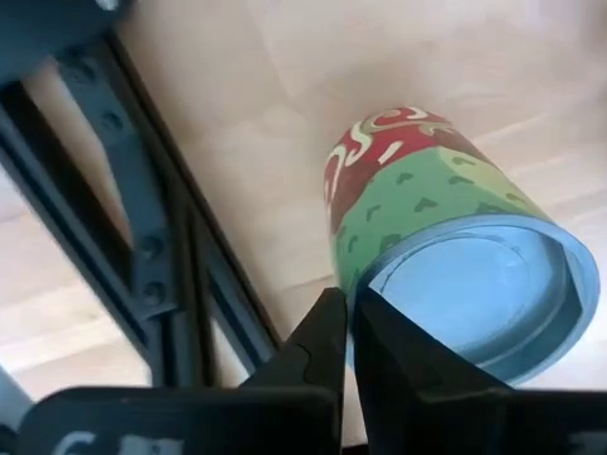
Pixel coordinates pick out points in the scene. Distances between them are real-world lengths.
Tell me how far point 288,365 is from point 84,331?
0.757 feet

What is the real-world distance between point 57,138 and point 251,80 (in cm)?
9.8

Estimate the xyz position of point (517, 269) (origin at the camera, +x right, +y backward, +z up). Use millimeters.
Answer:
(65, -124, -13)

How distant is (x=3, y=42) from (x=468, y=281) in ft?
0.632

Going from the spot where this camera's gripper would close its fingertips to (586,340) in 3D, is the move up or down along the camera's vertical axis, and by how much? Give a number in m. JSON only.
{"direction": "down", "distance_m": 0.047}

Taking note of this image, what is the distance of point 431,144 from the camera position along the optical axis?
0.423 feet

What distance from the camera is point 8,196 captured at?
204mm

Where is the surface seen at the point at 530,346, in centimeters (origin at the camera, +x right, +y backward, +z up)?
(6.9, -12.3, -3.7)

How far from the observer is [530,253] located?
0.120 m

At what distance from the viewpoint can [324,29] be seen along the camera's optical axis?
0.170 meters

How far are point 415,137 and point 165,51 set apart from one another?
0.382ft

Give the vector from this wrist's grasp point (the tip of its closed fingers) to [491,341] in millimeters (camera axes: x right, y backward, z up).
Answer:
(49, -21, -17)

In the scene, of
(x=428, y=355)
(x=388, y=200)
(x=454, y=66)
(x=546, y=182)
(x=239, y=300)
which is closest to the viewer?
(x=428, y=355)

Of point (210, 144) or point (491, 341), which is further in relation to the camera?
point (210, 144)

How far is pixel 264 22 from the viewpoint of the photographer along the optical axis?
0.170m

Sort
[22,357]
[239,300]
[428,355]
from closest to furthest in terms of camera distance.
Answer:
[428,355] → [239,300] → [22,357]

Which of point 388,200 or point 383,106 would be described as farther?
point 383,106

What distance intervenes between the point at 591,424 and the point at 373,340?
4.5cm

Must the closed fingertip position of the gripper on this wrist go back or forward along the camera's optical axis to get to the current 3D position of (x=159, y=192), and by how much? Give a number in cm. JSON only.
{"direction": "forward", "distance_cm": 6.8}

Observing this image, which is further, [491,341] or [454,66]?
[454,66]

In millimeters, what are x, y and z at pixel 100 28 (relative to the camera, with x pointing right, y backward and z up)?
(-79, -160, 78)

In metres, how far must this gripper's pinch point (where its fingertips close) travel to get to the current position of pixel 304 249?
0.114

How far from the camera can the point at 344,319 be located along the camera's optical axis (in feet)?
0.280

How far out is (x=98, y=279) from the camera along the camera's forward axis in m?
0.209

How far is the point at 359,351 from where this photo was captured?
0.089m

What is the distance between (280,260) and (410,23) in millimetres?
131

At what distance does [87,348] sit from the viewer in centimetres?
25.5
